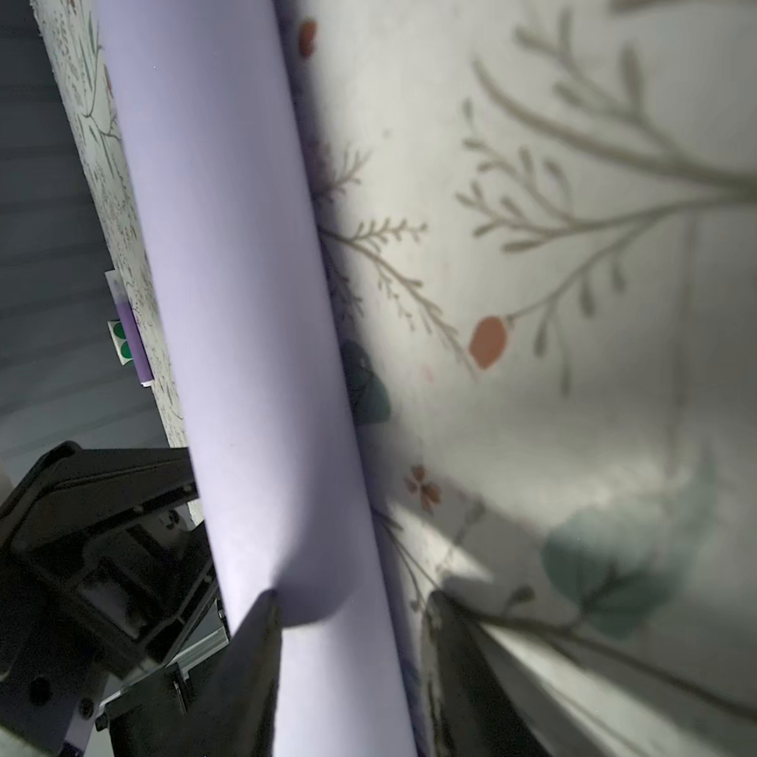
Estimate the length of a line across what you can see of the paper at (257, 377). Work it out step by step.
True span ~ 3.5 cm
Endpoints: (177, 393), (341, 361)
Span in pixels = sqrt((341 - 177)**2 + (393 - 361)**2) = 167 px
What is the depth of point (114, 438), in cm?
63.5
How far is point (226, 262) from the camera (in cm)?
7.8
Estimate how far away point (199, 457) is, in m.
0.092
